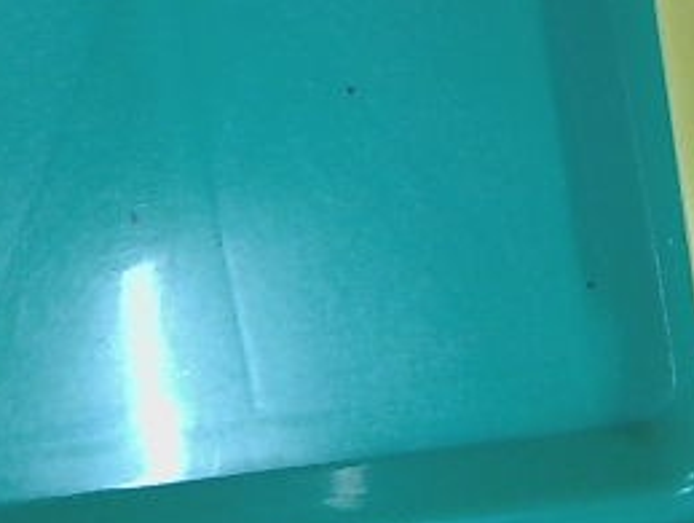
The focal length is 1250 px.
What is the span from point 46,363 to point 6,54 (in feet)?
0.260

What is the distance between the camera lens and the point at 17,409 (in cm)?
33.5

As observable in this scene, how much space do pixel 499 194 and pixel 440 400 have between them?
0.053 m

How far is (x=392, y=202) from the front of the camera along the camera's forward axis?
30.4 cm

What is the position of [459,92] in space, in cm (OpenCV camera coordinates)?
(2.7, -4.0, 29.6)

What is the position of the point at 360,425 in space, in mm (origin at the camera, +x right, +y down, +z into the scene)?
(4, 41, 313)

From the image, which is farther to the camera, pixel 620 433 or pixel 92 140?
pixel 92 140

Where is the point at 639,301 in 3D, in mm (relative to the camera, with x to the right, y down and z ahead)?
(69, 10, 292)

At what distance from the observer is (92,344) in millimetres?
327

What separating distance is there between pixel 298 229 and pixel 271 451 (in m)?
0.057

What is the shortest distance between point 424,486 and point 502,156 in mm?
81

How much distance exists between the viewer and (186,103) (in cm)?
31.3

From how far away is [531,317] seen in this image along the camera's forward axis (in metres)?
0.299

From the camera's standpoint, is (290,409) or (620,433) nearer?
(620,433)

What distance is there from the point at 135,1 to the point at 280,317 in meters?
0.086

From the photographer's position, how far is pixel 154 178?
0.317 m

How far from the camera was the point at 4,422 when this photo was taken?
0.336m

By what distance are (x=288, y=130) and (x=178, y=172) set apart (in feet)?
0.100

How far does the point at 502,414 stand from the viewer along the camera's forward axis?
0.304 meters

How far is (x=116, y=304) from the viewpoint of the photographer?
1.064ft

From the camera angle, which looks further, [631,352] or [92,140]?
[92,140]
